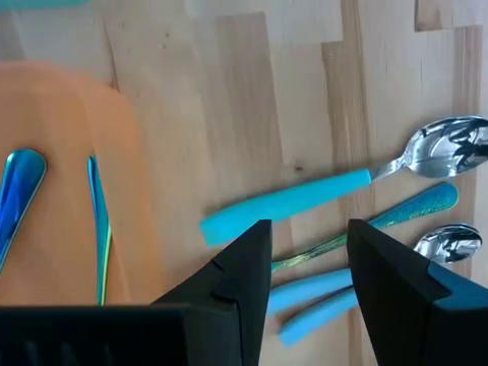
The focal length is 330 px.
Query: For reaching the thin iridescent spoon at [103, 229], does the orange tray at [36, 107] go up or down in the picture?
Result: down
Query: For the thin iridescent spoon at [103, 229] to end up at the pale blue handle at [275, 206], does it shift right or left?
Result: right
Query: To place the pale blue handle at [275, 206] at the orange tray at [36, 107], which direction across the image would it travel, left or right?
Result: left
Query: which way does the orange tray at [36, 107] move in the image to get to the pale blue handle at [275, 206], up or down?
Result: down
